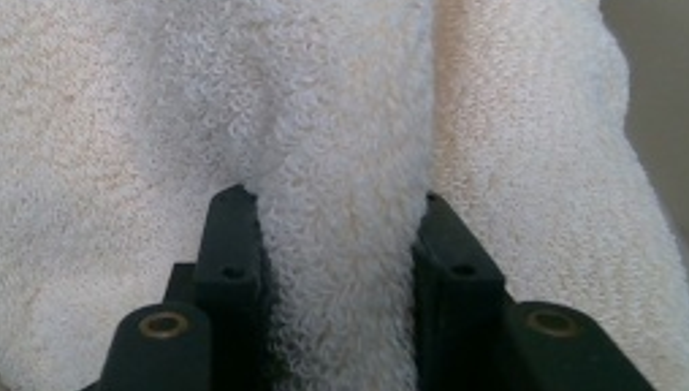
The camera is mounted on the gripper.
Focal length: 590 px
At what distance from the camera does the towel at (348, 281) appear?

approximately 0.084 meters

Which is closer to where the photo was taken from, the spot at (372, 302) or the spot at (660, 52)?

the spot at (372, 302)

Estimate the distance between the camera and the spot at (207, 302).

approximately 0.074 meters

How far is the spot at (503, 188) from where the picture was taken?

approximately 0.105 meters

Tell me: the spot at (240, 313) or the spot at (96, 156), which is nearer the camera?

the spot at (240, 313)

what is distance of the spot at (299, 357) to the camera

approximately 0.083 meters

